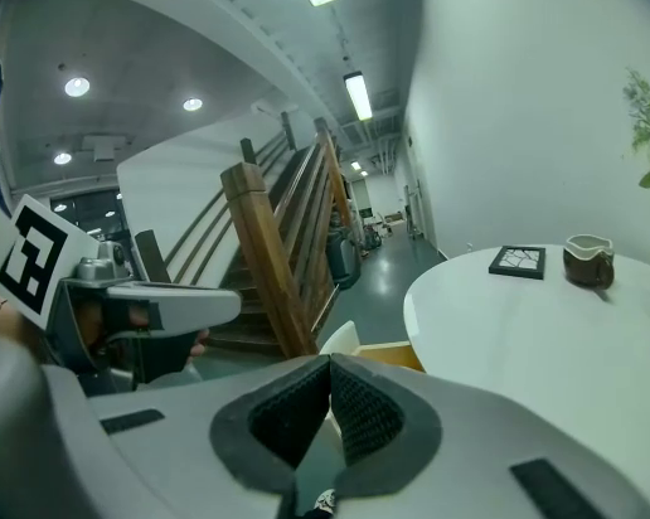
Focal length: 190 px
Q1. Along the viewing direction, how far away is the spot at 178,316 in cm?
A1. Approximately 11.2 cm

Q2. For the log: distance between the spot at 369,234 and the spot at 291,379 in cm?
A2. Approximately 390.5 cm

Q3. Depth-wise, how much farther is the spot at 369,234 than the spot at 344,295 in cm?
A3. Approximately 169.0 cm

